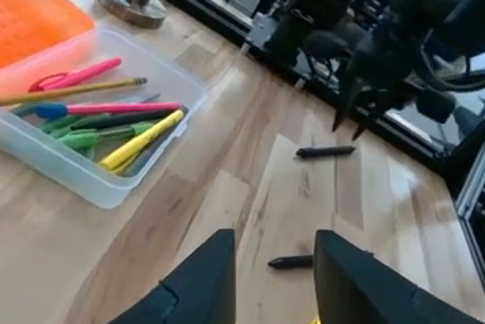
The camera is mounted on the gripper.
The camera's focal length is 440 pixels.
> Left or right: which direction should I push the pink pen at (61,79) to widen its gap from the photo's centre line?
Left.
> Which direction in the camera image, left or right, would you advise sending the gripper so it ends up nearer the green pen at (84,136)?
Left.
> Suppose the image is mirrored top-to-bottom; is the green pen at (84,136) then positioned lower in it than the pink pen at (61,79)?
No.
